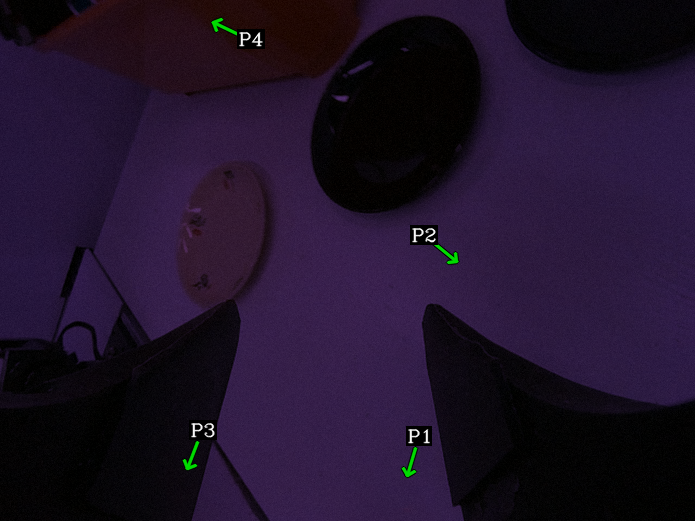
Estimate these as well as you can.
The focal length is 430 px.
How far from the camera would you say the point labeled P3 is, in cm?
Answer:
10.4 centimetres
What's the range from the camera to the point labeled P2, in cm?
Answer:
28.0 centimetres
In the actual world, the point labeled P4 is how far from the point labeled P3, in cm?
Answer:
31.6 centimetres
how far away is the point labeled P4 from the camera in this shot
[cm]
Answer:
31.2 centimetres
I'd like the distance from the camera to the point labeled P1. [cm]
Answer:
27.8 centimetres
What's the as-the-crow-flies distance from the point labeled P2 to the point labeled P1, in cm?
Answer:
14.5 centimetres
